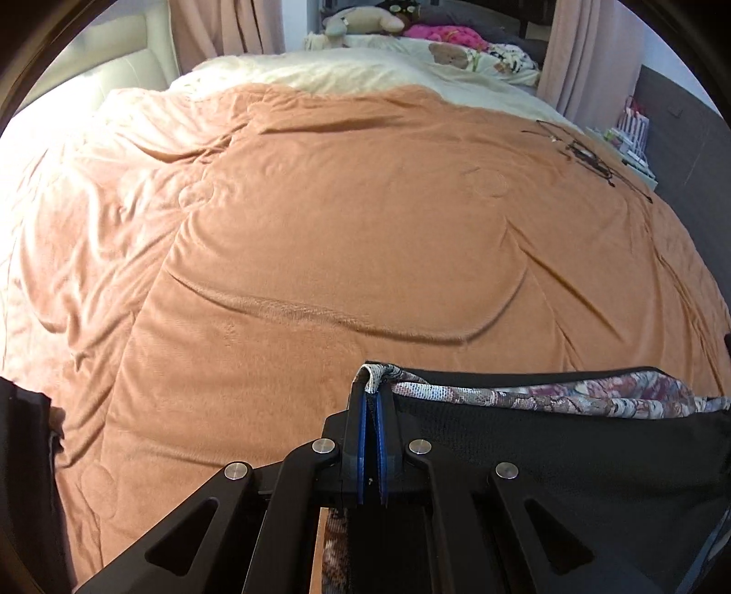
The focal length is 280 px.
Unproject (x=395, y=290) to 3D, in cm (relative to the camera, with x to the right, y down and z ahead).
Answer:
(2.3, -2.0, 22.0)

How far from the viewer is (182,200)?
0.292 meters

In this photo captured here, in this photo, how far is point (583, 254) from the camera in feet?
0.851

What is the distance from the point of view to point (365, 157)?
1.070 feet

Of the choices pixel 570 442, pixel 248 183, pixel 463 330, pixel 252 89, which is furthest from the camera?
pixel 252 89

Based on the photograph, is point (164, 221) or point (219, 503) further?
point (164, 221)

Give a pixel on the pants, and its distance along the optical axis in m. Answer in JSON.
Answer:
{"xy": [571, 457], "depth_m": 0.130}

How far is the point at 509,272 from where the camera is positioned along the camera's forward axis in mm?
236

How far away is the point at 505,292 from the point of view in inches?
8.78

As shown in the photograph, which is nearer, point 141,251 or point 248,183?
point 141,251

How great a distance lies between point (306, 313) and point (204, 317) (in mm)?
87

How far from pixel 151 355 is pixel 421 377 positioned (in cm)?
21.0

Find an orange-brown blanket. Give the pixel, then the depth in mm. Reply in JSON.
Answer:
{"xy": [343, 229], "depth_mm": 257}

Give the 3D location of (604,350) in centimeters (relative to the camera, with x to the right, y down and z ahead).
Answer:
(22.4, 3.3, 19.5)

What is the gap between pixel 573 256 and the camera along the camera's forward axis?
25.5 centimetres

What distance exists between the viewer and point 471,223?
0.878 feet

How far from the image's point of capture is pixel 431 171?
12.36 inches

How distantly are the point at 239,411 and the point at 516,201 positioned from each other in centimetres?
36.2

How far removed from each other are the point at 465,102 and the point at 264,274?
0.693 metres
